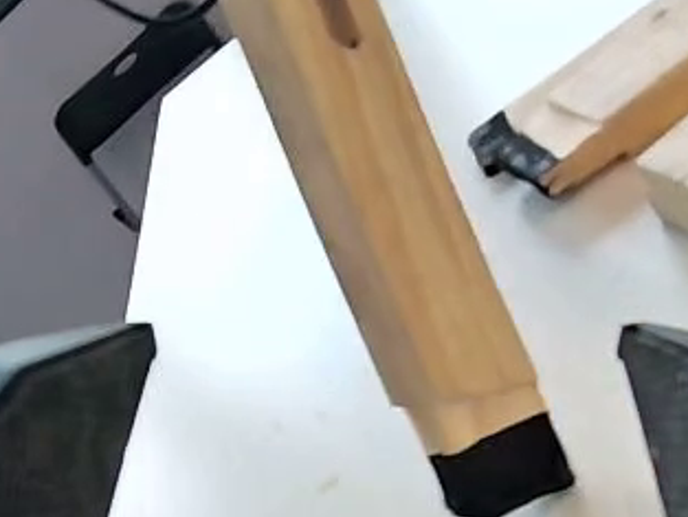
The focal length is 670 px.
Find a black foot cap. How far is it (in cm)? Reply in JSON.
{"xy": [502, 465], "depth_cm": 15.3}
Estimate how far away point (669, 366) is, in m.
0.087
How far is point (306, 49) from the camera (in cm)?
14.9
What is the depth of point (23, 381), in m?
0.068
